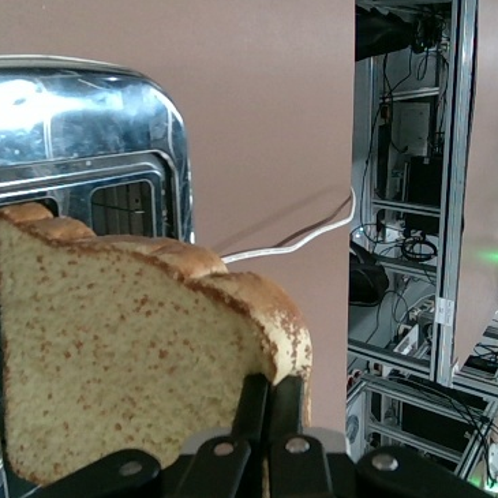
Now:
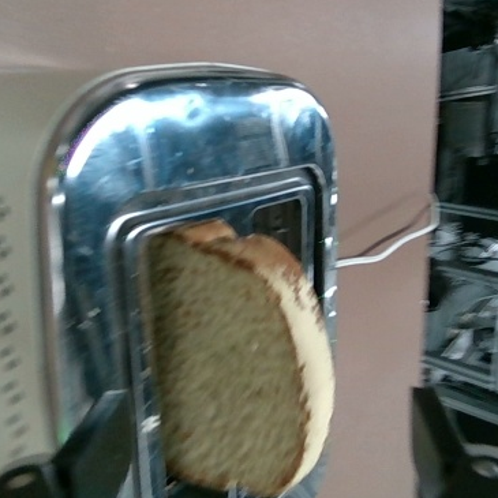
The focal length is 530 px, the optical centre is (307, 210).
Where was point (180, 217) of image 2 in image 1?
[10, 194]
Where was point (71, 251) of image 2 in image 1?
out of view
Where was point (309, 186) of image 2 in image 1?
[158, 170]
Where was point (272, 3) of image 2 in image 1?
[171, 2]
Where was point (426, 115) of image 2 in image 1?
[343, 112]
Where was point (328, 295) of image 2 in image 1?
hidden
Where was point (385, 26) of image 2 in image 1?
[295, 26]
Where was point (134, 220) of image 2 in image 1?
out of view
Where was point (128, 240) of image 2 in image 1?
out of view
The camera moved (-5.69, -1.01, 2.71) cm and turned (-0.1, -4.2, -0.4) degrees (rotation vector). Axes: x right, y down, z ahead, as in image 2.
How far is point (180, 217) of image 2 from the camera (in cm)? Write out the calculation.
In image 1: (10, 194)
Lens distortion: small
Corrected for the turn = (10, 194) rotated by (0.1, 4.2, 0.4) degrees = (59, 192)
Shift in x = 59 - 180 = -121 px
Pixels from centre = 59 - 307 = -248 px
Depth = (focal length · move right - pixels from centre · move ahead) / shift = (530 · (-5.69) - (-248) · 2.71) / (-121) = (-3015.7 - (-672.08)) / (-121) = -2343.62 / (-121) = 19.4 cm
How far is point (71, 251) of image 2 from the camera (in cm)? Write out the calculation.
In image 1: out of view, so can't triangulate
Depth by eye ≈ 15.7 cm
